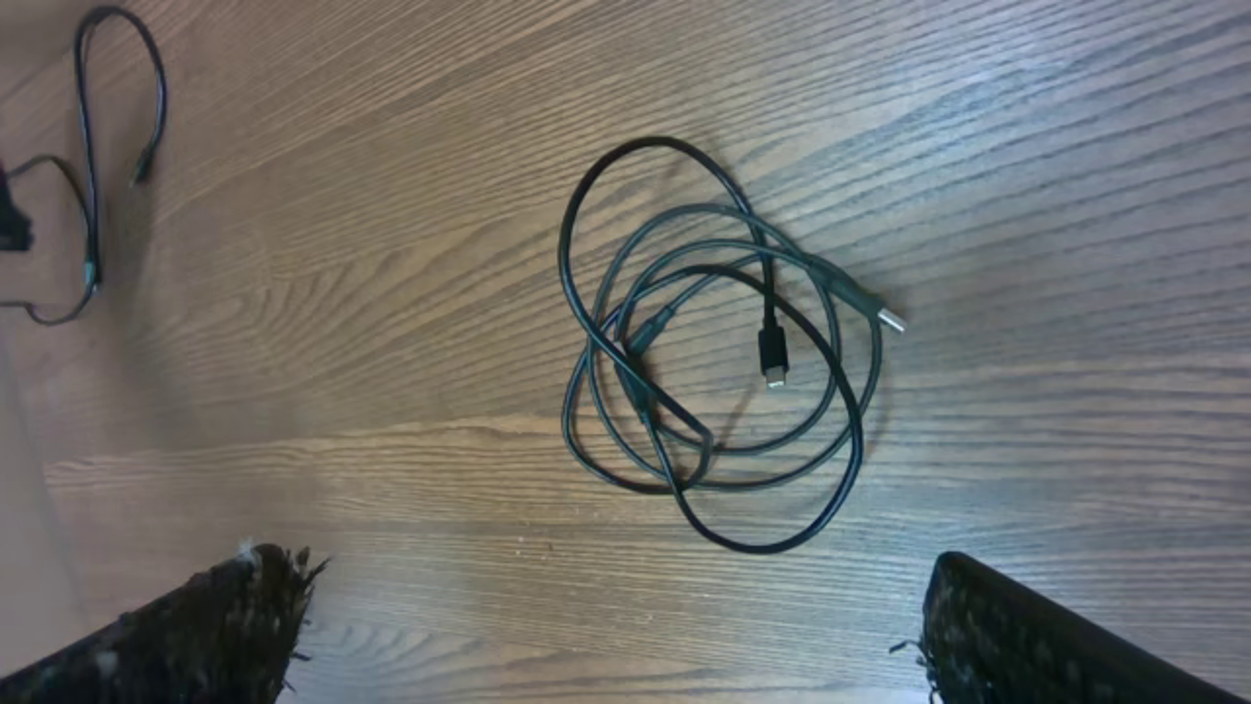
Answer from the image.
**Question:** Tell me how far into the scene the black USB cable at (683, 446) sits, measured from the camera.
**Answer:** Maybe 35.4cm.

